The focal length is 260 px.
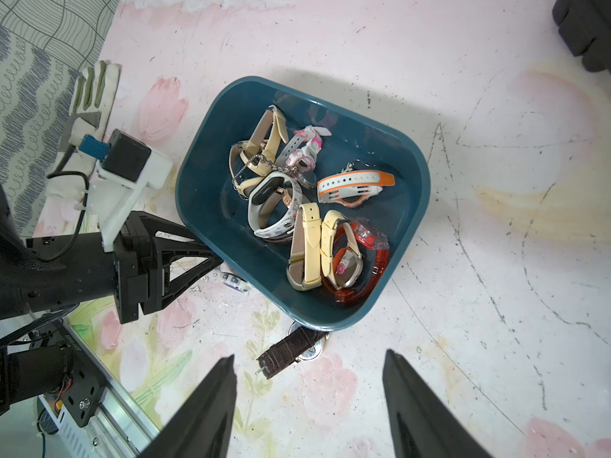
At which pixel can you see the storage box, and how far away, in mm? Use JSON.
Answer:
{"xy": [204, 178], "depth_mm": 309}

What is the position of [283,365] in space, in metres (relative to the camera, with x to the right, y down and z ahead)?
(-0.018, 0.105, 0.215)

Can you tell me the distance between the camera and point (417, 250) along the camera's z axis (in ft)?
0.796

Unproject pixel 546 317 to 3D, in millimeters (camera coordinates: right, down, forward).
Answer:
(187, 64, 200)

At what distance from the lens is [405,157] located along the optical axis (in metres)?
0.207

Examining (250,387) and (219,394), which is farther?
(250,387)

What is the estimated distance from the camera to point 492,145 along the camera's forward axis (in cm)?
22.9

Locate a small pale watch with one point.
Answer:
(234, 281)

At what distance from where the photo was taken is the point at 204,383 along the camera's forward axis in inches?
3.12

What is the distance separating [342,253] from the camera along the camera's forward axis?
239mm

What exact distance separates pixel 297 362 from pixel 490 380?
0.565 ft

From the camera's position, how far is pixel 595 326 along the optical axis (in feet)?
0.619

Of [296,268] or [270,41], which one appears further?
[270,41]

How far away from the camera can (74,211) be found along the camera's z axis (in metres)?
0.479

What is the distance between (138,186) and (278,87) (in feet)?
0.500

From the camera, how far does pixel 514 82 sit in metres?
0.227

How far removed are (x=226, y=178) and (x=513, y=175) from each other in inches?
11.94

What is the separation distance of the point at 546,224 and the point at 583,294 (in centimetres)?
5.3

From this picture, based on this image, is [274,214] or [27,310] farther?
[274,214]
